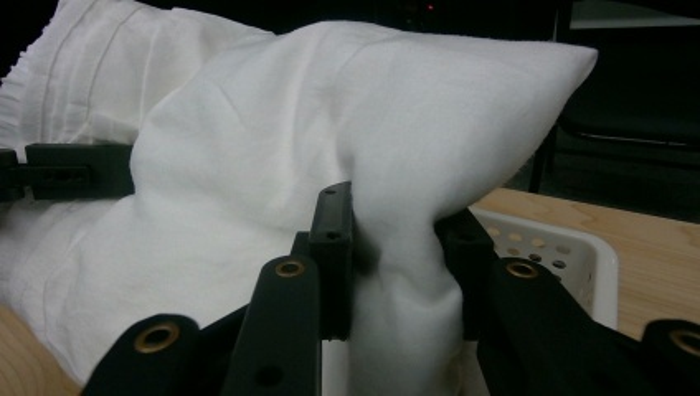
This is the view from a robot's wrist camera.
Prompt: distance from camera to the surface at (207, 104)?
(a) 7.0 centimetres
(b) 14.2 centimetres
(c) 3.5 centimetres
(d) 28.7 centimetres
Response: (b)

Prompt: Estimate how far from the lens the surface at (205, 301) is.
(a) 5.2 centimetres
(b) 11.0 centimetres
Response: (b)

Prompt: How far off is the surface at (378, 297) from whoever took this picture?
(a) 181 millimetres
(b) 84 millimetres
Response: (b)

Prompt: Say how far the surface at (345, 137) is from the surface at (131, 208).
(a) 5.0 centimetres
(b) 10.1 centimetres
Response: (b)

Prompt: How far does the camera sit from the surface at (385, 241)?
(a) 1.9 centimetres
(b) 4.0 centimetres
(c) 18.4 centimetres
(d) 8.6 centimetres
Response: (d)

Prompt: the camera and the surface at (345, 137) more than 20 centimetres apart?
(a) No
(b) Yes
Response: (a)

